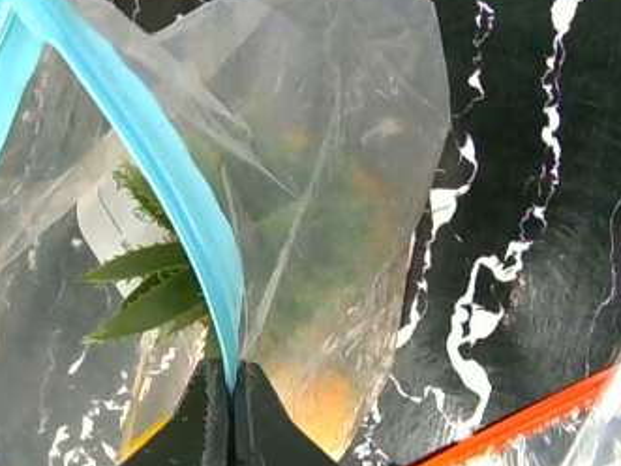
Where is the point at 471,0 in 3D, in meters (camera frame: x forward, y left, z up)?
(0.377, -0.078, 0.113)

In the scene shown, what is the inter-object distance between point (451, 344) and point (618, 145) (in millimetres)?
123

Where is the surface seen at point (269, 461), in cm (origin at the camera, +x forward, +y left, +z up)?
(9.0, 0.5, -2.9)

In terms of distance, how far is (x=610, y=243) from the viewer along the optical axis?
362mm

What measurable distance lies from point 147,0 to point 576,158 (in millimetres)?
244

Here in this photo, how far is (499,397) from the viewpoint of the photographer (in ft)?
1.221

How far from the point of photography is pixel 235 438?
102mm

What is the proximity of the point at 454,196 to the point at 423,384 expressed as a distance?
0.317ft

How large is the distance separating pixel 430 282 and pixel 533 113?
9.5 centimetres

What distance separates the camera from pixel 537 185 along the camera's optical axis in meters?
0.370

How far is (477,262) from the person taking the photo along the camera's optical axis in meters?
0.375

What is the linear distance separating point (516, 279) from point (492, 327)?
0.027 m

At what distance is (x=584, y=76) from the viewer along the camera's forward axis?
36.5cm

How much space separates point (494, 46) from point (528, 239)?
96 millimetres

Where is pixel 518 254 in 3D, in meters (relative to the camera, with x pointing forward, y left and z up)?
(0.371, -0.101, -0.011)

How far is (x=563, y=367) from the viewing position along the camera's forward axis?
0.365 meters

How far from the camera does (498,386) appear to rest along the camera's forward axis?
37.2cm

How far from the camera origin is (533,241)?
1.212 feet
